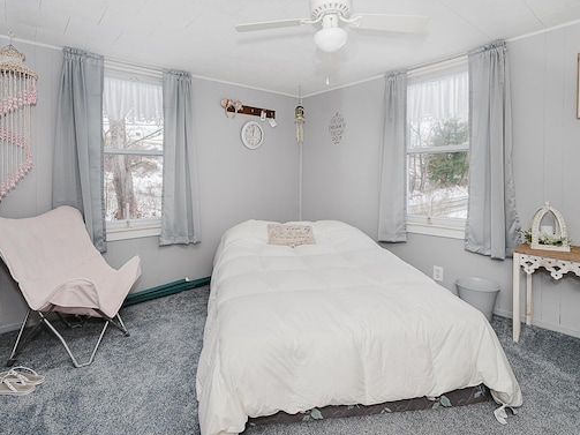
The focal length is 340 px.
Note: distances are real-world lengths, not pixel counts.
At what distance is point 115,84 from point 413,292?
3.17m

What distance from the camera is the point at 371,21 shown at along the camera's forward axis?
6.43 ft

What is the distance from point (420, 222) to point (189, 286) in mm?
2544

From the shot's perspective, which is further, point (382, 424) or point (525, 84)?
point (525, 84)

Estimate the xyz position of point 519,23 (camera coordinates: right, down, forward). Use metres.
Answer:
(1.68, -1.42, 2.63)

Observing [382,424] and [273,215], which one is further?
[273,215]

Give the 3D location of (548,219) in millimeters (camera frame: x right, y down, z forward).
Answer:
(2059, 23, 2835)

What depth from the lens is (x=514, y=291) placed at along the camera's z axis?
8.68 feet

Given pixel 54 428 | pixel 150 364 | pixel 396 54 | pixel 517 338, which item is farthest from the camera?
pixel 396 54

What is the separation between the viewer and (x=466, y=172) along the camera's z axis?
3.30 metres

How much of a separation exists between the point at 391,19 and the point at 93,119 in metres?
2.50

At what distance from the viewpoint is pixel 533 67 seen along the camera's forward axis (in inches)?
111

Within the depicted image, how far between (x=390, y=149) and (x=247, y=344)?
9.03 ft

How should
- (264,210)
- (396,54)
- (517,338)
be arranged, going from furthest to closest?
(264,210) → (396,54) → (517,338)

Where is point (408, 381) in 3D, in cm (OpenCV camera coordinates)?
(58, 81, 169)

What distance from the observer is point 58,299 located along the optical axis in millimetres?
2085

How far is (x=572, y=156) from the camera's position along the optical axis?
2.70m

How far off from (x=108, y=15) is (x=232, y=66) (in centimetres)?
127

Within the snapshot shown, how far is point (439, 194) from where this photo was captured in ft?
11.5

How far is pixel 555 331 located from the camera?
278 cm

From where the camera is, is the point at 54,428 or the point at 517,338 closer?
the point at 54,428

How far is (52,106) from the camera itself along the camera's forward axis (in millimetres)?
2824

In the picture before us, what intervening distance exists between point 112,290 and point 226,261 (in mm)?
843
